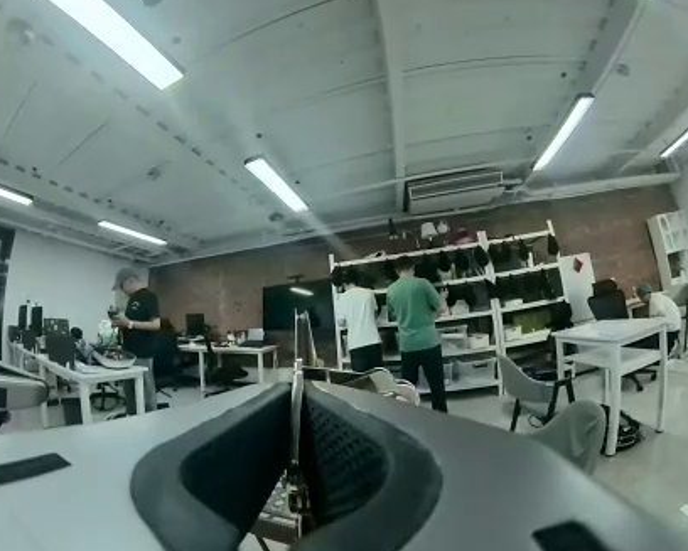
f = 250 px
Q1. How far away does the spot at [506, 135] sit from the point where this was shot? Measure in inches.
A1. It's about 100.6 in away.

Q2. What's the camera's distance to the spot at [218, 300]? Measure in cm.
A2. 444.5 cm, roughly.

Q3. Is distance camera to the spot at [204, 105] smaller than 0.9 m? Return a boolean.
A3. false

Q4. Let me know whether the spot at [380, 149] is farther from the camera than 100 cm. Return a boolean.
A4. true

